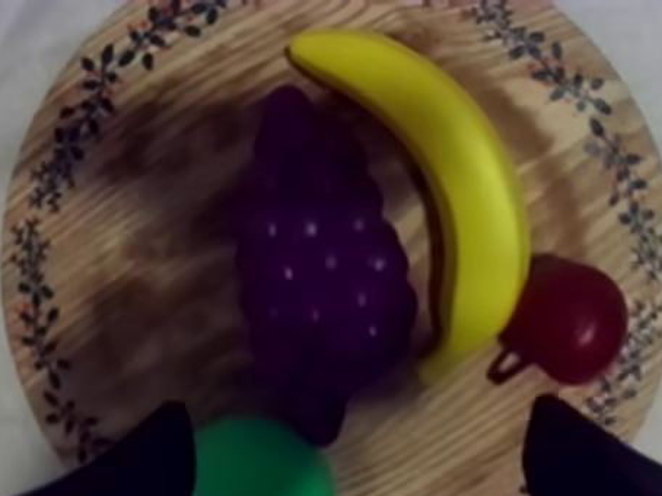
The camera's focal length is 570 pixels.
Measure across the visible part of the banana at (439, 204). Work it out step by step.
True size: about 13.5 cm
Edges: (369, 32), (493, 336)
Size in the image = sqrt((493 - 369)^2 + (336 - 32)^2) = 328 px
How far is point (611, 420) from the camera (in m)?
0.251
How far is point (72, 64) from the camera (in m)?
0.228
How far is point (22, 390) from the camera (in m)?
0.262
